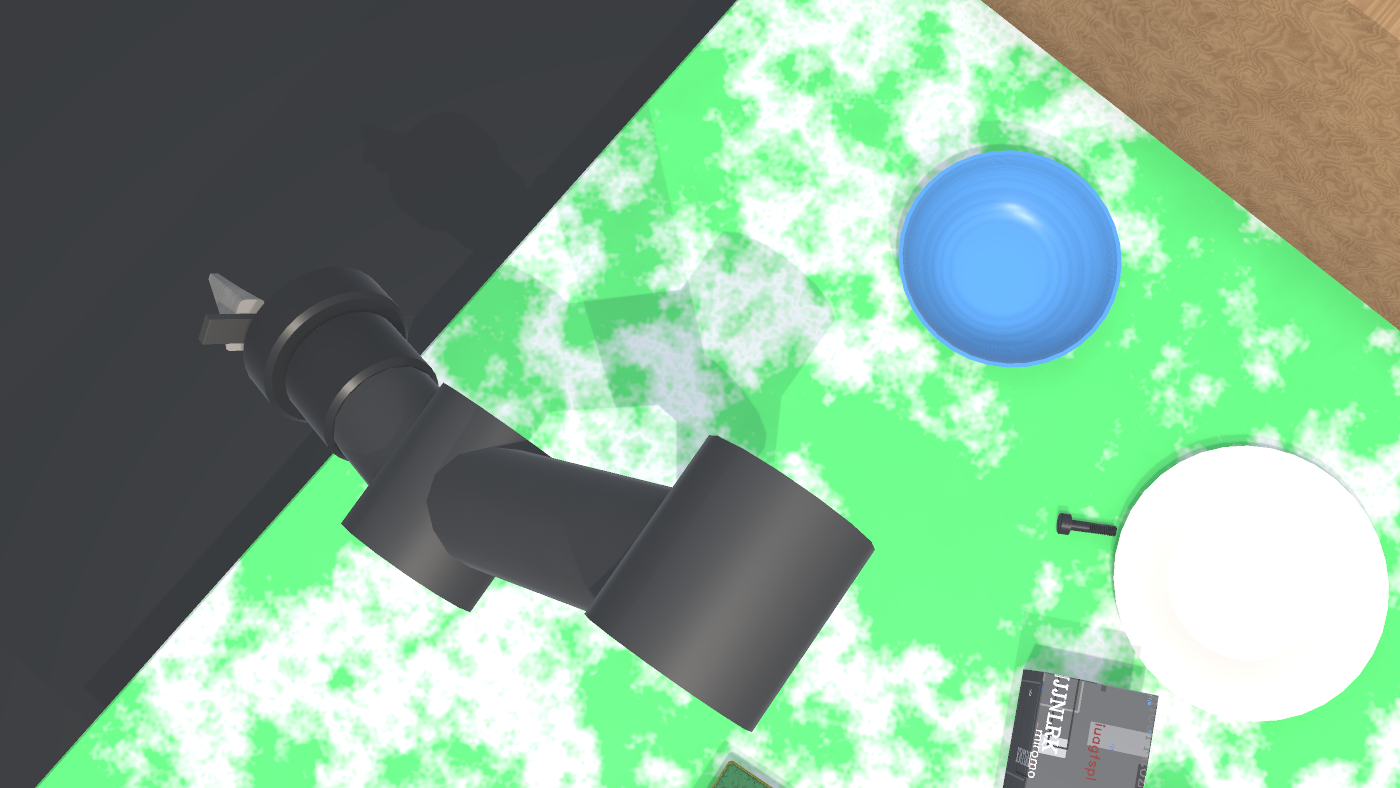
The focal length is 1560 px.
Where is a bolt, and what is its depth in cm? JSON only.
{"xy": [1082, 526], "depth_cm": 111.6}
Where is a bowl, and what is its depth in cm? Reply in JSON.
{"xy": [1010, 259], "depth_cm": 115.3}
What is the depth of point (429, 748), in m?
1.108
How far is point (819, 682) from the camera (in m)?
1.112
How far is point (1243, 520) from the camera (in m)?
1.123
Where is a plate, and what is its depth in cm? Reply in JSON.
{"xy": [1251, 583], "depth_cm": 111.6}
